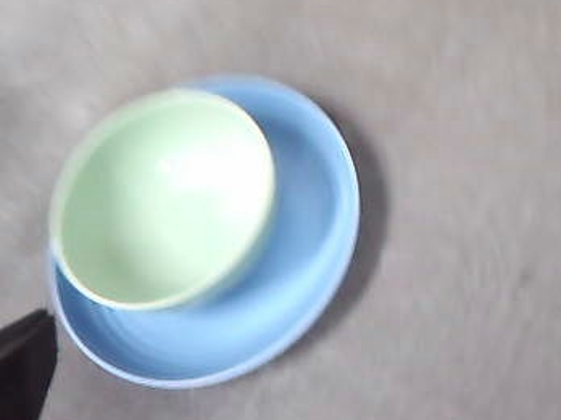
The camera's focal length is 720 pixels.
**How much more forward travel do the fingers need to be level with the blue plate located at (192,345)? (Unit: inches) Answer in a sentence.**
The axial distance from the jaws to the blue plate located at (192,345) is 10.1 inches.

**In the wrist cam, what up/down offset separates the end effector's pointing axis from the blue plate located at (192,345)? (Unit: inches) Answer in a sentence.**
In the wrist camera image, the vertical offset of the blue plate located at (192,345) from the gripper's pointing line is 7.4 inches down.

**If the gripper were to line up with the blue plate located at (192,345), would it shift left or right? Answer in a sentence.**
In the photo, the blue plate located at (192,345) is found to the left of the gripper.

